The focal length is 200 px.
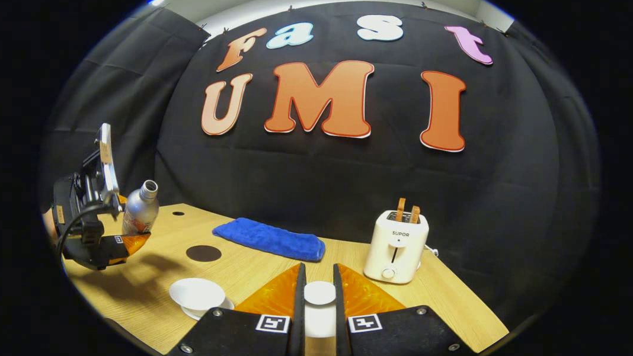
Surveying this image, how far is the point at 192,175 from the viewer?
76.6 cm

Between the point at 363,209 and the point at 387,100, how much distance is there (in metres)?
0.387

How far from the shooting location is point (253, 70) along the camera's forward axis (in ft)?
2.135

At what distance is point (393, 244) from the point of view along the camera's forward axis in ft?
1.067

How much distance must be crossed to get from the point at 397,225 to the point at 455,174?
0.955 ft

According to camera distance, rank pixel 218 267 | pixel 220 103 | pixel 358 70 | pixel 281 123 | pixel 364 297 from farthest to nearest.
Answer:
pixel 220 103, pixel 281 123, pixel 358 70, pixel 218 267, pixel 364 297

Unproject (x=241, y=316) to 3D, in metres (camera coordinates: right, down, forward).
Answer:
(-0.037, 0.077, 0.063)

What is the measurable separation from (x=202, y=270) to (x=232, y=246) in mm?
161

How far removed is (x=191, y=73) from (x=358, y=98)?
101.4 centimetres

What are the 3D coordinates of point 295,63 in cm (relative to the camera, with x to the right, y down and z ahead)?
(-7.9, -49.2, 58.6)

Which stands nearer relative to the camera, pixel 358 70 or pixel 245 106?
pixel 358 70

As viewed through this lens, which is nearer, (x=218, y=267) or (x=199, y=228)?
(x=218, y=267)

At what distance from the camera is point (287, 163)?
2.055ft

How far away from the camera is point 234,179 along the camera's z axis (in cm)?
70.0

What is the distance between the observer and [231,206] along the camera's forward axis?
2.353 feet

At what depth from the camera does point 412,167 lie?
49.4cm

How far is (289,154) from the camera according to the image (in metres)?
0.620

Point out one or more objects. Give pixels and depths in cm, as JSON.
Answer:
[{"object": "lid", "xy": [319, 291], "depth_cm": 10.4}]
